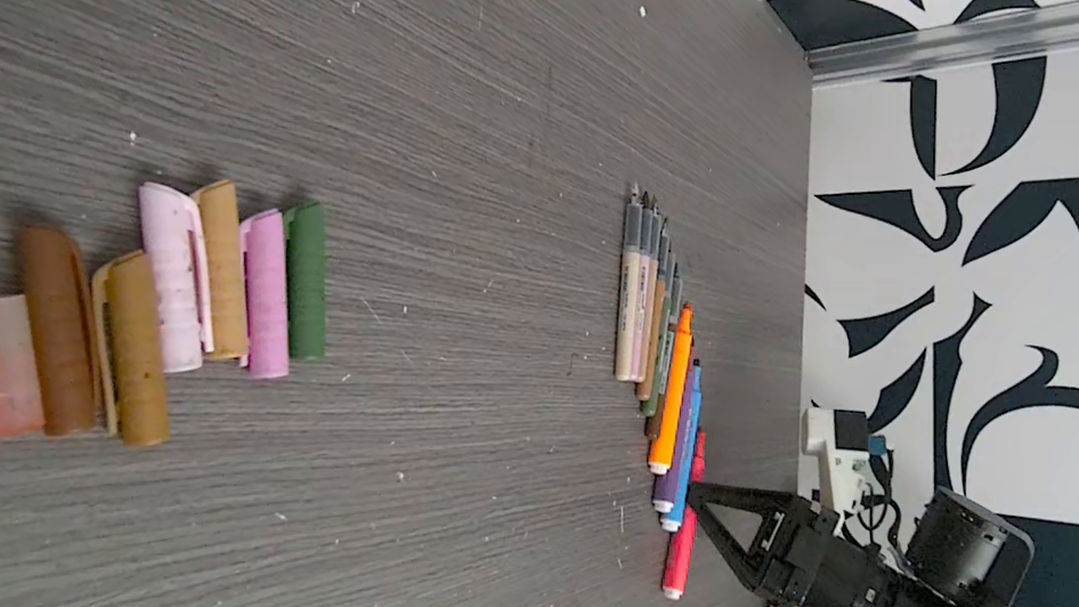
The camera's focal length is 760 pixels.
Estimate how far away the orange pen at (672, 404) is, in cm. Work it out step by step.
Physical span ≈ 11.5 cm
Edge pixels: (657, 473), (692, 314)
Apparent span = sqrt((692 - 657)^2 + (473 - 314)^2) = 163 px
Depth = focal length * physical span / apparent span = 760 * 11.5 / 163 = 53.6 cm
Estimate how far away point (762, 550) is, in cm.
54.1
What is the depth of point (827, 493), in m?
0.567
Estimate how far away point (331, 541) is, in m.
0.319
